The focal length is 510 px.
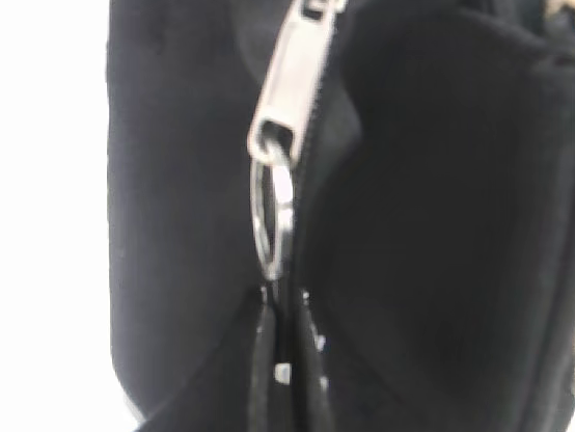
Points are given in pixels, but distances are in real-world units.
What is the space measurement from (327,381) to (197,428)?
2.3cm

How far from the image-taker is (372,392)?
0.079 m

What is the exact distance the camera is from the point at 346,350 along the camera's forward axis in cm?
9.1

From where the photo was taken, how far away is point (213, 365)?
8.5 centimetres

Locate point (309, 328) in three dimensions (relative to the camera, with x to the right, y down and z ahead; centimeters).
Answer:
(0.4, 2.1, 9.8)

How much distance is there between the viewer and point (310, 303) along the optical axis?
0.109 meters

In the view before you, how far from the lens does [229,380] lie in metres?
0.080

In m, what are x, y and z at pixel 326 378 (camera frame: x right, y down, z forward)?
(0.006, 0.025, 0.082)

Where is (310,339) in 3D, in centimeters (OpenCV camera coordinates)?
(0.4, 2.2, 9.4)

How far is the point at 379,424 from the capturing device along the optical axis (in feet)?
0.230

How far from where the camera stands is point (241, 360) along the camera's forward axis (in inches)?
3.40

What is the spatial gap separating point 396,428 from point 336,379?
0.56 inches

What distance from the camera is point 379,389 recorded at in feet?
0.262

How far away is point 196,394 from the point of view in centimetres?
7.6

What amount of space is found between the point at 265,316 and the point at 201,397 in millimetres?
28
